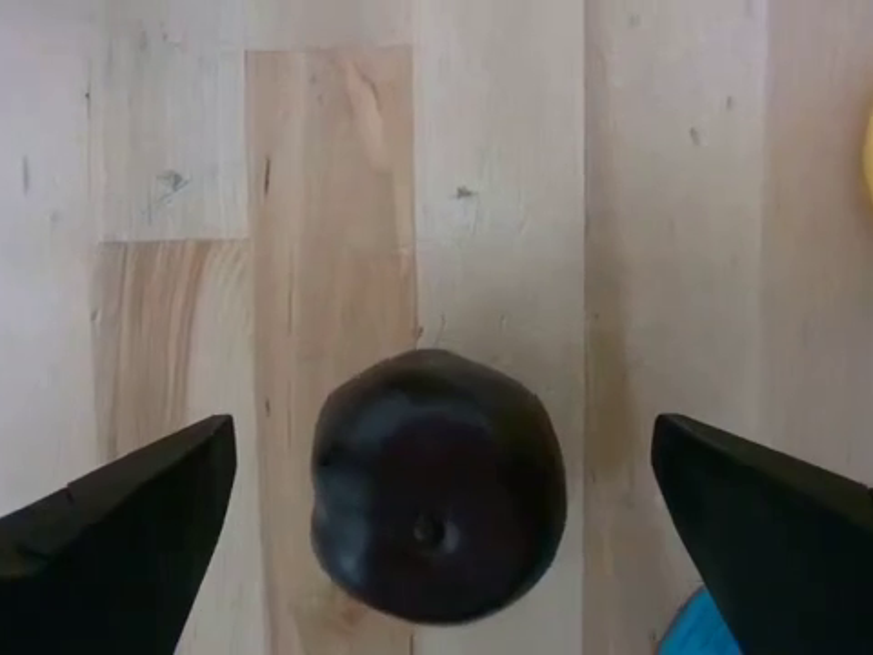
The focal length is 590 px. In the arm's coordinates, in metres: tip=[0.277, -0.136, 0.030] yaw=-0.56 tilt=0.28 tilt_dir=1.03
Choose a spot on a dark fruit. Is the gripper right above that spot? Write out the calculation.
Dark fruit: at (439, 510)
Spot straight below the gripper: (448, 435)
Offset right in the picture ≈ -0.002 m
Offset up in the picture ≈ -0.013 m
Picture right, in the arm's axes = (cos(yaw), sin(yaw)) = (cos(-0.56), sin(-0.56)) = (0.847, -0.531)
Picture up, in the arm's axes = (-sin(yaw), cos(yaw)) = (0.531, 0.847)
Move = offset right × picture right + offset up × picture up = -0.002 × (0.847, -0.531) + (-0.013) × (0.531, 0.847) = (-0.009, -0.010) m
Target = tip + move = (0.277, -0.136) + (-0.009, -0.010) = (0.268, -0.146) m
Length of the move = √((-0.009)² + (-0.010)²) = 0.013 m
Lined up (within 0.02 m)? 0.013 < 0.02, so yes
